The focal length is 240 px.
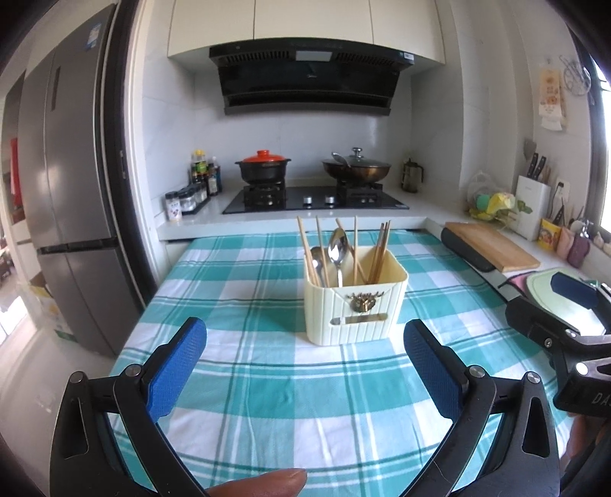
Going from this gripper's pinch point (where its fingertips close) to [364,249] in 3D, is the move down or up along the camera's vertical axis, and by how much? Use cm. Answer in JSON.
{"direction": "up", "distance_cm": 4.1}

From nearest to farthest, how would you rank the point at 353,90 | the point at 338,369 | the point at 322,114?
1. the point at 338,369
2. the point at 353,90
3. the point at 322,114

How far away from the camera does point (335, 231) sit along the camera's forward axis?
41.4 centimetres

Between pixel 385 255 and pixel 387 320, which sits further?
pixel 385 255

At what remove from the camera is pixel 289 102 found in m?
1.01

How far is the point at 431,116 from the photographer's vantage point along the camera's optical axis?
0.94 m

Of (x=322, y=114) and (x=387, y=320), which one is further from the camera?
(x=322, y=114)

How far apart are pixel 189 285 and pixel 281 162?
0.65 metres

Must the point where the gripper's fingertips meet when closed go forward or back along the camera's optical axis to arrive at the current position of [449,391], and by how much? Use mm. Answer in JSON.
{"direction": "back", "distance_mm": 68}

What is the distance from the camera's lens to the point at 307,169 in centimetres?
126.1

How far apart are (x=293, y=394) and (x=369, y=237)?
587 millimetres

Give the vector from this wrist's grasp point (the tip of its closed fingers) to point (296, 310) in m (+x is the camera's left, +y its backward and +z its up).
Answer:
(0.014, -0.332, -0.080)

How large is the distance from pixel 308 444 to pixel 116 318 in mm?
1123

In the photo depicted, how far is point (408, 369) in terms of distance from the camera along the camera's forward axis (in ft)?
1.04

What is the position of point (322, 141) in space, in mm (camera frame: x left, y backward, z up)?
(-107, -1196, 613)

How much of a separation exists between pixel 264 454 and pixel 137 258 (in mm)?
799

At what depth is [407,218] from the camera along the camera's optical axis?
2.639 feet

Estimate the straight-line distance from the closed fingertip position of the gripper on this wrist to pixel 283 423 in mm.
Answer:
225

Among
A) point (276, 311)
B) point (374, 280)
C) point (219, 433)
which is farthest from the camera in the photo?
point (276, 311)

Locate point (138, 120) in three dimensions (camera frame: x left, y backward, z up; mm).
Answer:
(543, -542, 437)

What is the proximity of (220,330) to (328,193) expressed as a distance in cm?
84.0

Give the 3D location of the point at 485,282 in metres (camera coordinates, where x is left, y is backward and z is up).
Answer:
(-0.503, -0.503, -0.082)

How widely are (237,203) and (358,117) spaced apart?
0.83 m

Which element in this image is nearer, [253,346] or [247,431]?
[247,431]

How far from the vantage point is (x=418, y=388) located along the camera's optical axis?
0.926 feet

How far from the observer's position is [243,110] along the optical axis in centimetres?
101.1

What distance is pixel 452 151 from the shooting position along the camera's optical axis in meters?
0.84
